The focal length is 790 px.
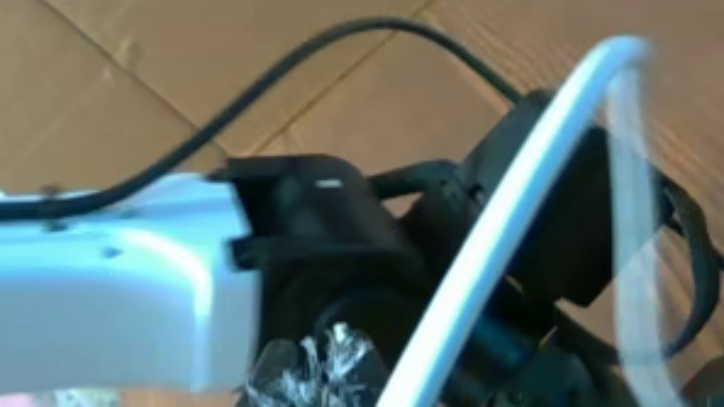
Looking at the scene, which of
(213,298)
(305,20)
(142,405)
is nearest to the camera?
(213,298)

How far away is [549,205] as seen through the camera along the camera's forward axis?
289 millimetres

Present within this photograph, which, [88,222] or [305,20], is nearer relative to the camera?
[88,222]

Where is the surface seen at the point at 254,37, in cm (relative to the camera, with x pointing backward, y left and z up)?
(-80.0, 11.1, 17.1)

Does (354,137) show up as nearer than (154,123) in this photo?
Yes

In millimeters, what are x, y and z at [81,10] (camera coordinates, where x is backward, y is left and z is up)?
(-740, 274, 188)

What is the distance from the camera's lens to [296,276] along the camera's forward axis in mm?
241

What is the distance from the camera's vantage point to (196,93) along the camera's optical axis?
2.687 ft

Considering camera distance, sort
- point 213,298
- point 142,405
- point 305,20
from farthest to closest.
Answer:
point 305,20 → point 142,405 → point 213,298

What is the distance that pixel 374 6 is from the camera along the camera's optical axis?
810 mm

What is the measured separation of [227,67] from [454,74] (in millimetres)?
241

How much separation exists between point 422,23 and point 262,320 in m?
0.62

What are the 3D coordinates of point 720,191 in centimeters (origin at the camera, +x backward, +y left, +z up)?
(-48.9, -21.2, 0.9)

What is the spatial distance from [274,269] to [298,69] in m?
0.62

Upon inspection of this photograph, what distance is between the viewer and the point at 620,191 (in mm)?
290

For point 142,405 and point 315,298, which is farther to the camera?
point 142,405

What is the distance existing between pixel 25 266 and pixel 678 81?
47.2 centimetres

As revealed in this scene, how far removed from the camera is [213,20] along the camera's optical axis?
77.8 cm

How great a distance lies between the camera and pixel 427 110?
2.361ft

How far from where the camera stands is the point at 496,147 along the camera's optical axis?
0.992ft

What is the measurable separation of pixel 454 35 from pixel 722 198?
0.34 meters

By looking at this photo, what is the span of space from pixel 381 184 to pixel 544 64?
1.199 feet

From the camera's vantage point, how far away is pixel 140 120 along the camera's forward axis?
82.2 centimetres
